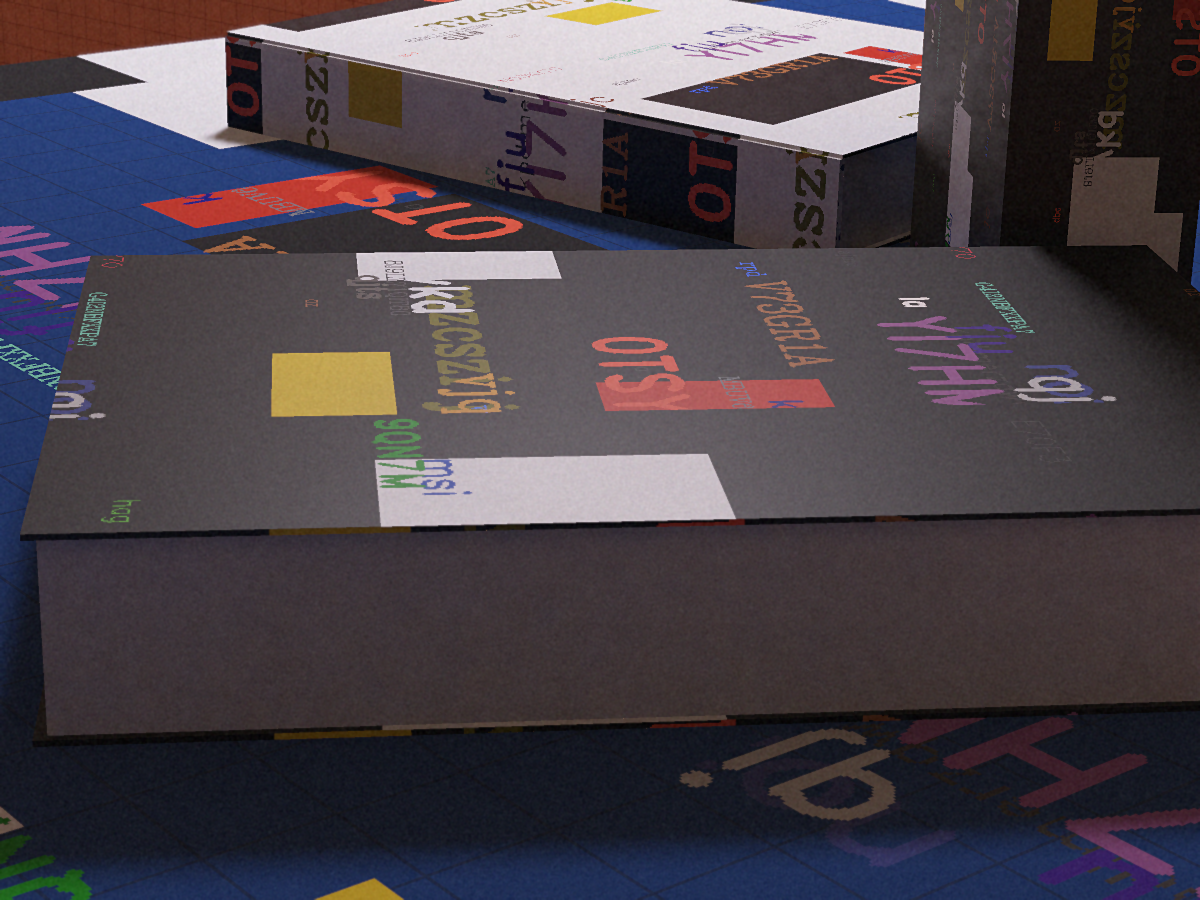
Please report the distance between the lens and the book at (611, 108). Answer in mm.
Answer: 643 mm
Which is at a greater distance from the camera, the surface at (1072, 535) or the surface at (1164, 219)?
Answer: the surface at (1164, 219)
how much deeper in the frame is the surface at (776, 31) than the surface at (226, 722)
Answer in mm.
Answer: 365 mm
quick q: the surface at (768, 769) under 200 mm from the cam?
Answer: nope
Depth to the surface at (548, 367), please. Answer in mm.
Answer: 433 mm
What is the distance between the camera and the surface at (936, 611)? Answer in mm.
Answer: 381 mm
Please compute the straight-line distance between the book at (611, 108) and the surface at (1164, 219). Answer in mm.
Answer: 163 mm
